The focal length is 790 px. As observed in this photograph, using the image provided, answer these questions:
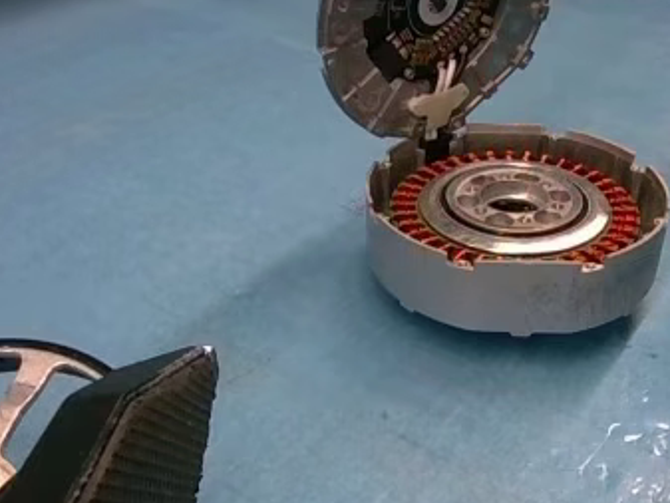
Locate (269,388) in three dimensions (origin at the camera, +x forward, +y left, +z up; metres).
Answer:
(0.221, 0.018, -0.039)

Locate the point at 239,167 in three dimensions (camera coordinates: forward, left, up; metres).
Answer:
(0.341, 0.040, 0.035)

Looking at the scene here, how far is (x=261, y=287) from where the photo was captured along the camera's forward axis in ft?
0.865

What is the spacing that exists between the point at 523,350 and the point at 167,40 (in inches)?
12.90

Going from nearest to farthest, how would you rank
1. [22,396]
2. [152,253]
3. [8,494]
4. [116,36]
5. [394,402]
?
[8,494] → [22,396] → [394,402] → [152,253] → [116,36]

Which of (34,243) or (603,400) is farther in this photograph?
(34,243)

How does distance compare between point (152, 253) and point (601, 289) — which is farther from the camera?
point (152, 253)

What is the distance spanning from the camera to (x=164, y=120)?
38.5cm

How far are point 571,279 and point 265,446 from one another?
0.093m

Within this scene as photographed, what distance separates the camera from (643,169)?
0.811 feet

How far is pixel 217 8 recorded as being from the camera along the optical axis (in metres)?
0.519

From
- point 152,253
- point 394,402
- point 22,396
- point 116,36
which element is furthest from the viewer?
point 116,36

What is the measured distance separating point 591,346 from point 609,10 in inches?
13.72

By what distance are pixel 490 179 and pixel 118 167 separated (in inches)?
6.71

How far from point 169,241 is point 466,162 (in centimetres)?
11.1

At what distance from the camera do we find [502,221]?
23.4cm

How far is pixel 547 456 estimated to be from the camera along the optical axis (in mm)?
194

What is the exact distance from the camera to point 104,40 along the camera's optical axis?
471 millimetres

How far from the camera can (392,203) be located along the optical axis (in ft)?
0.838

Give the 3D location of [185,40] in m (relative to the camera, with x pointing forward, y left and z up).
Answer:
(0.473, 0.088, 0.124)

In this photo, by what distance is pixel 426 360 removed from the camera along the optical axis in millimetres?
226

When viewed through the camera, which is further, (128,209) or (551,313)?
(128,209)

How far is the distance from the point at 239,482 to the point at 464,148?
0.144 metres
